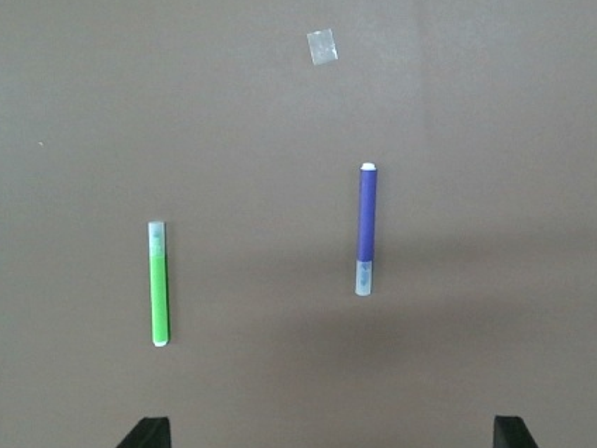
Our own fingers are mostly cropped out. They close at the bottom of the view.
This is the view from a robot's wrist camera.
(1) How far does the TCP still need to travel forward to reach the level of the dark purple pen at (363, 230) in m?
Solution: 0.384 metres
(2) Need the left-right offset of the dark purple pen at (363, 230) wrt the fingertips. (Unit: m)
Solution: right 0.006 metres
